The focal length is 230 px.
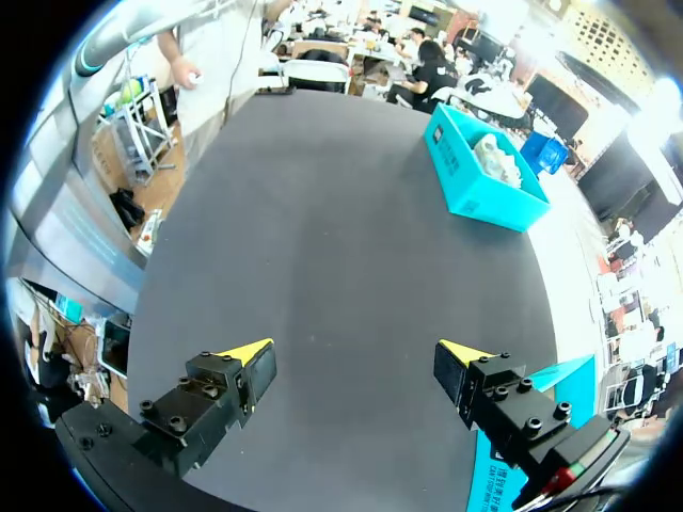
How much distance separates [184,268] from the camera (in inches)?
12.43

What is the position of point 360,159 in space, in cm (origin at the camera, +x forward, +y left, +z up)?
(52.5, -0.9, 25.9)

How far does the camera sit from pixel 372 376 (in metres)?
0.31

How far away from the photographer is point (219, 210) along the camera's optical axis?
0.38 metres

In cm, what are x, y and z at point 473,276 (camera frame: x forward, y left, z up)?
(43.4, -24.9, -3.1)

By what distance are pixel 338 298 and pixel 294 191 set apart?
0.24 meters

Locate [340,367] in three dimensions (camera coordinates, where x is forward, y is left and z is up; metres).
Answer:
(0.308, 0.023, -0.156)

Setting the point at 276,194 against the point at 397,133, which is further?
the point at 397,133

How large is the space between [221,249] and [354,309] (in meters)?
0.26

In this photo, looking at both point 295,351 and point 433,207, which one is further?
point 433,207

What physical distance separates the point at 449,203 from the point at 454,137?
183 millimetres

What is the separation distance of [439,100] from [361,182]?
5.122 ft

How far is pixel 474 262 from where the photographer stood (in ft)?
1.49

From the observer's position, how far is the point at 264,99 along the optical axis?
0.61m

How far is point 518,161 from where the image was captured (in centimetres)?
54.8

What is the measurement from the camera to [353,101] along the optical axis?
69.5cm

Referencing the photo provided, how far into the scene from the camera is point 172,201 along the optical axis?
115.0 cm

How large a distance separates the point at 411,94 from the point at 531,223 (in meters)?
1.66

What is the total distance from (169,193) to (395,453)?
1.88m

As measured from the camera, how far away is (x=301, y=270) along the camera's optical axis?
36.4cm

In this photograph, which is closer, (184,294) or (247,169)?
(184,294)

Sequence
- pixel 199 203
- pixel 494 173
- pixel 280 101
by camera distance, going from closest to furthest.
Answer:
pixel 199 203 < pixel 494 173 < pixel 280 101

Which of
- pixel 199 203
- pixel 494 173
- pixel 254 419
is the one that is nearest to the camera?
pixel 254 419
